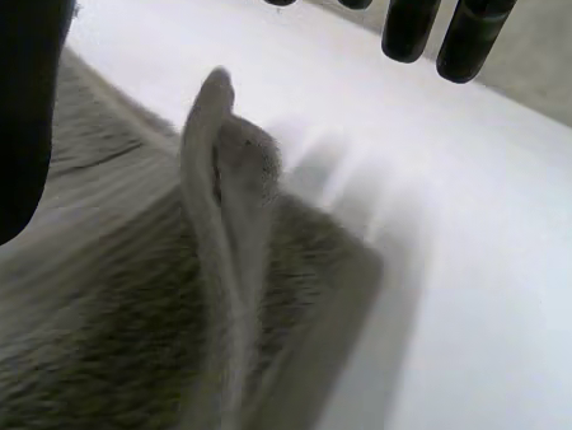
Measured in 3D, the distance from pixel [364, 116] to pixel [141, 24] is 0.176 m.
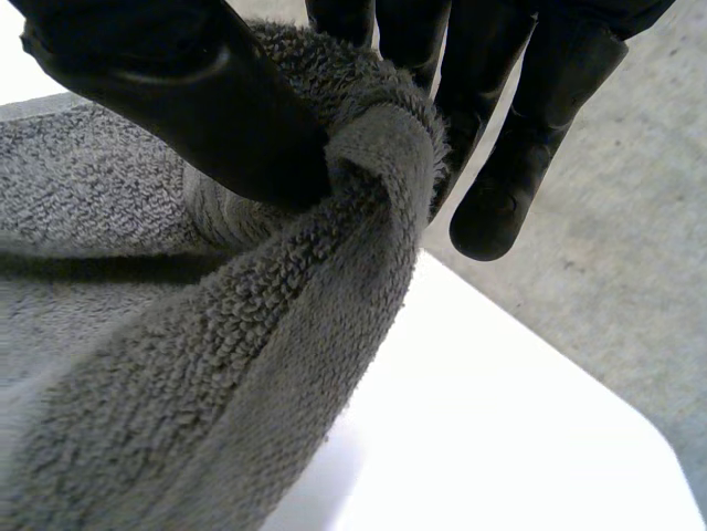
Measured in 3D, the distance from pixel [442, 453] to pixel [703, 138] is 0.470 m.
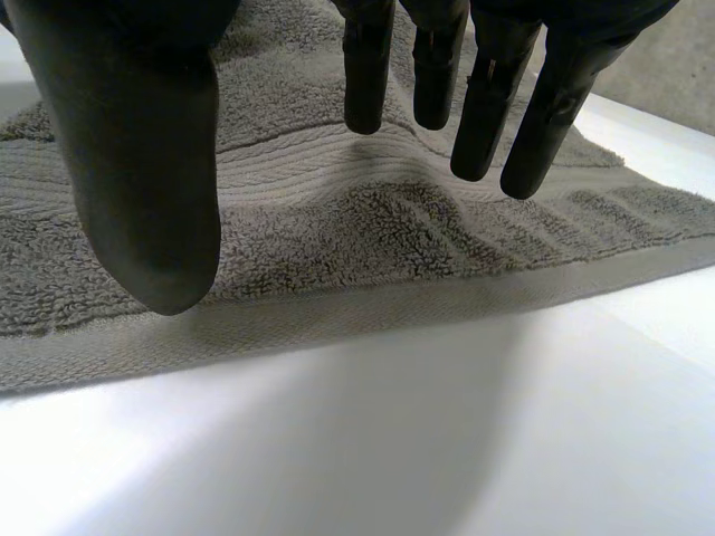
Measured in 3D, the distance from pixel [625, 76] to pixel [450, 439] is 0.623 m.
